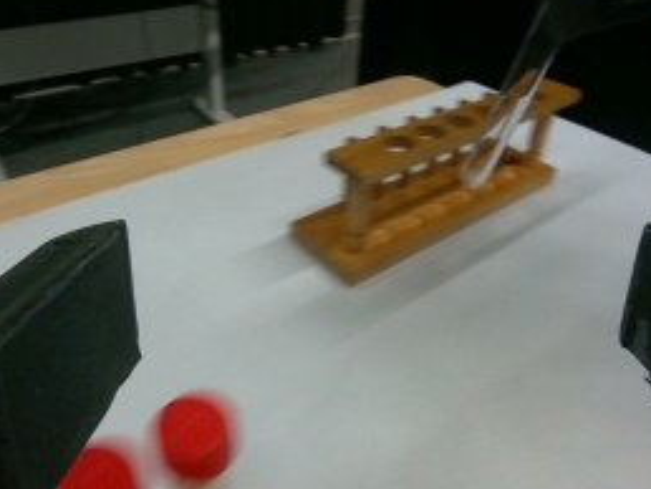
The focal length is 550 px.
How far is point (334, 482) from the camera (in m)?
0.249
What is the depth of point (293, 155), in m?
0.505
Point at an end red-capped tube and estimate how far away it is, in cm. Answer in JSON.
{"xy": [195, 414], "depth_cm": 13.8}
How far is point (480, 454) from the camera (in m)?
0.265
